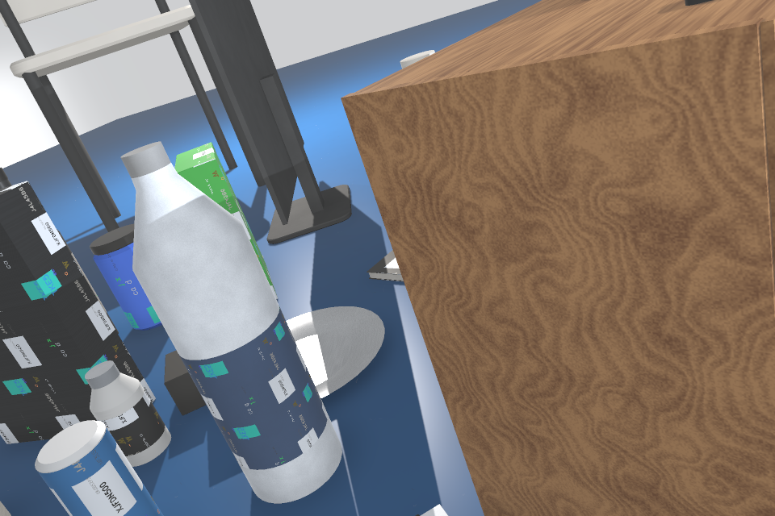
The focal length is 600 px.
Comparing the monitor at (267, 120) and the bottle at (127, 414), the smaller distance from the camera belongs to the bottle.
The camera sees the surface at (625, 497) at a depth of 32.1 cm.
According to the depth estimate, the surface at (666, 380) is 26.4 cm from the camera.
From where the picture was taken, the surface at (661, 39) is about 19.9 cm away.
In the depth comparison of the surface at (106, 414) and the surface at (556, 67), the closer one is the surface at (556, 67).
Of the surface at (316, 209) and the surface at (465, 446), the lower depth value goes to the surface at (465, 446).
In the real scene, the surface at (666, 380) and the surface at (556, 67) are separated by 14.4 cm, point to point.
